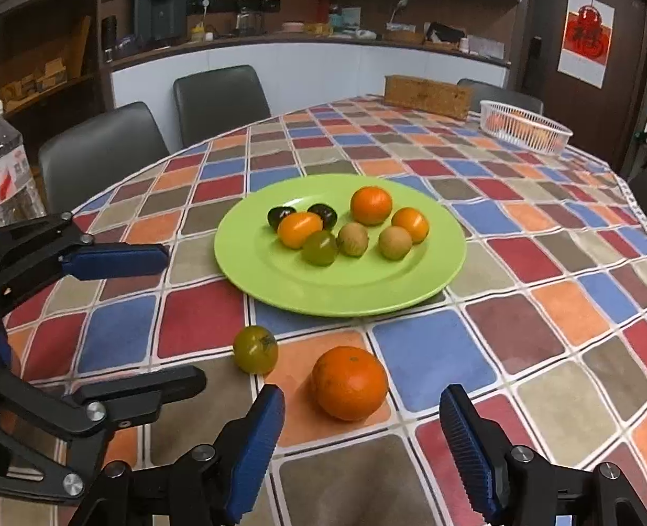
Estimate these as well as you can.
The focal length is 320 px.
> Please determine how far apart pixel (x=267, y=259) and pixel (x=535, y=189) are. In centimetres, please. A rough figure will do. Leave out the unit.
43
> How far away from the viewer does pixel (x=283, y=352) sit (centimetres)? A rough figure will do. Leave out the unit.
20
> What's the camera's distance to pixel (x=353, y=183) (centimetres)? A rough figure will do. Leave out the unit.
36
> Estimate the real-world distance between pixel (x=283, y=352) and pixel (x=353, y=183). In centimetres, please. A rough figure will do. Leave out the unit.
22
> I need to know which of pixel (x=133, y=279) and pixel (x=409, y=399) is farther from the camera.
pixel (x=133, y=279)
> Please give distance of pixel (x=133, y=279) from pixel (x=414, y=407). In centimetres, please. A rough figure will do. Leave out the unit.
26
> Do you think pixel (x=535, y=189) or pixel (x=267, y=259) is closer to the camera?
pixel (x=267, y=259)
